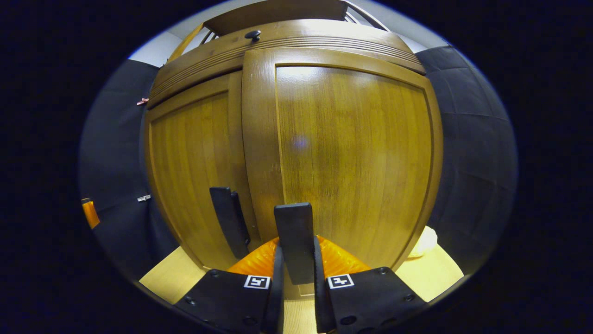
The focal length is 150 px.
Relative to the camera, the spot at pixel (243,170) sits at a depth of 182 millimeters.
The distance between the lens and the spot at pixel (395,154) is 170 millimeters.
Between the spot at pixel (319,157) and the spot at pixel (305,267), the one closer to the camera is the spot at pixel (305,267).
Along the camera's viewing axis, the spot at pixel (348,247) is 201 millimeters out.
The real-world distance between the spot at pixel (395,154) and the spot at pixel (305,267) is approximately 191 millimeters.
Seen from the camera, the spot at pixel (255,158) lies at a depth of 148 millimeters.
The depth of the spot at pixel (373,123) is 155 millimeters.
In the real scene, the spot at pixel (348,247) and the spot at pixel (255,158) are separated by 207 millimeters, point to point.
